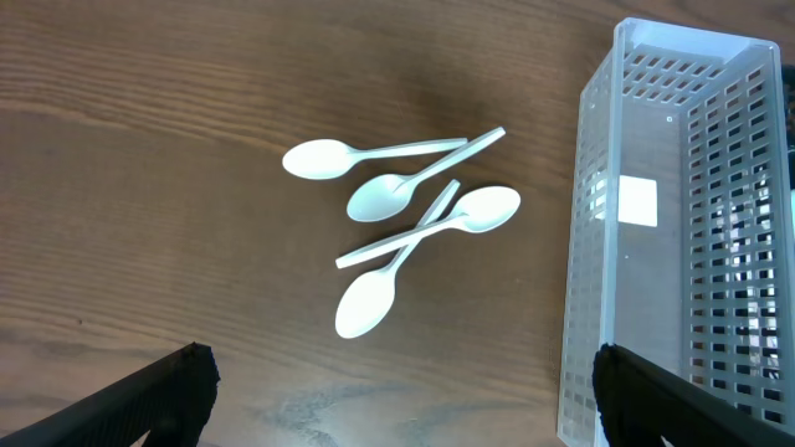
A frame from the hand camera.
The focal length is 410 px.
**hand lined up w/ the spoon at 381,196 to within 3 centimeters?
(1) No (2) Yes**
1

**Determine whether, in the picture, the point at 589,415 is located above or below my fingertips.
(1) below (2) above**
1

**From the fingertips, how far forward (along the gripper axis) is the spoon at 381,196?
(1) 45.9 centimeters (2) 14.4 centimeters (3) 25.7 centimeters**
3

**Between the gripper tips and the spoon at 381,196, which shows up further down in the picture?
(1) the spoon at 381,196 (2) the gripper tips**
2

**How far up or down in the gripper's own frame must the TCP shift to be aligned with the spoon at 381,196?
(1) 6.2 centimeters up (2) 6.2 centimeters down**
2

